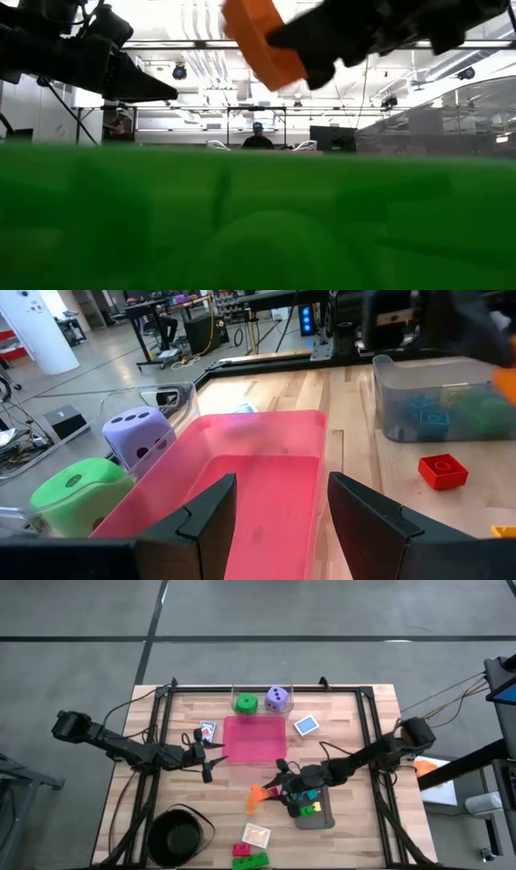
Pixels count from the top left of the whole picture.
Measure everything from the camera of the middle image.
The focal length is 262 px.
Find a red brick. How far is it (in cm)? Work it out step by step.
Position in the image: (443, 470)
Endpoints: (440, 454), (445, 489)
Size in pixels = √((445 − 440)² + (489 − 454)²) = 35 px
Physical size ≈ 3.9 cm
Distance from the camera = focal length × physical size / size in pixels = 262 × 3.9 / 35 = 29.2 cm
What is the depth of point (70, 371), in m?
4.898
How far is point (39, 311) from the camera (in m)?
4.405
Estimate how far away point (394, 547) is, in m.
0.062
